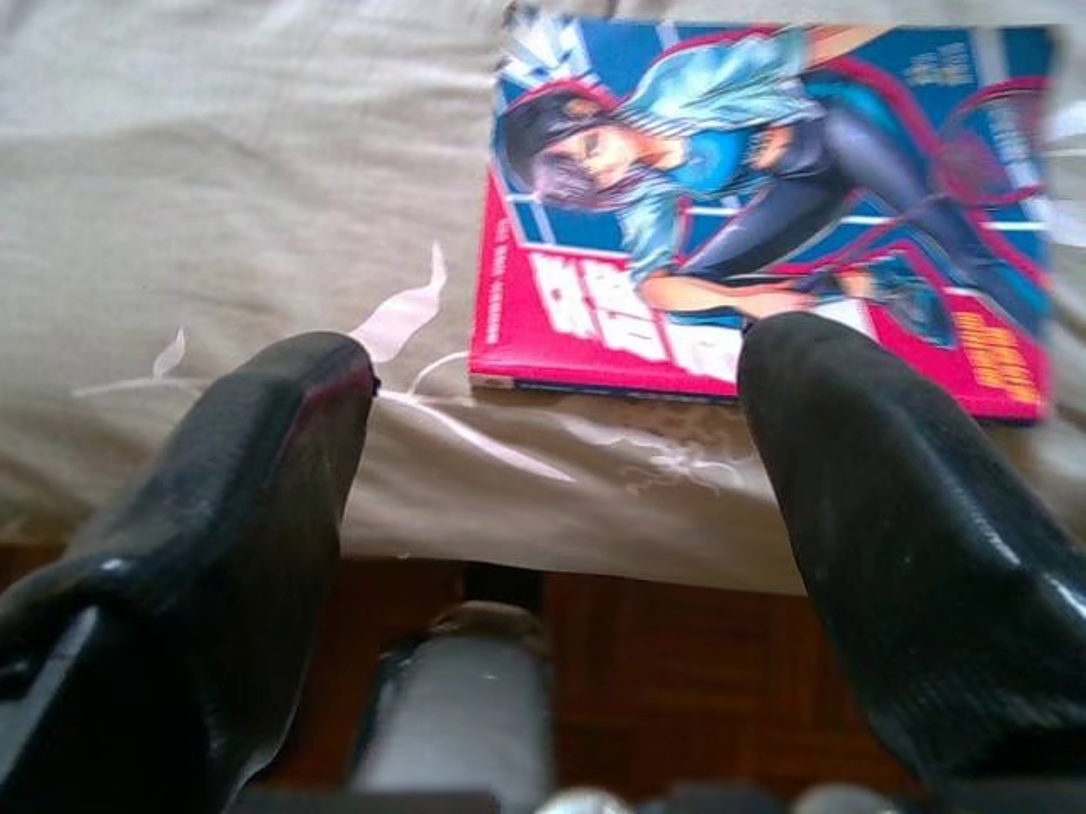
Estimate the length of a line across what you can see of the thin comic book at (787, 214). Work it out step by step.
Actual size ≈ 20.0 cm
Edges: (486, 204), (1042, 224)
Size in the image = sqrt((1042 - 486)^2 + (224 - 204)^2) = 556 px
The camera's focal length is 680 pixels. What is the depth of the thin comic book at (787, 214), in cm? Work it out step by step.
Distance from the camera = focal length * actual size / size in the image = 680 * 20.0 / 556 = 24.5 cm
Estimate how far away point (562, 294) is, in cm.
25.1
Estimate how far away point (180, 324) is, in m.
0.263
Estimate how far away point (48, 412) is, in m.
0.271
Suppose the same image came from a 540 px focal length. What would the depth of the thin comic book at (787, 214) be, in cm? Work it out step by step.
Distance from the camera = focal length * actual size / size in the image = 540 * 20.0 / 556 = 19.4 cm
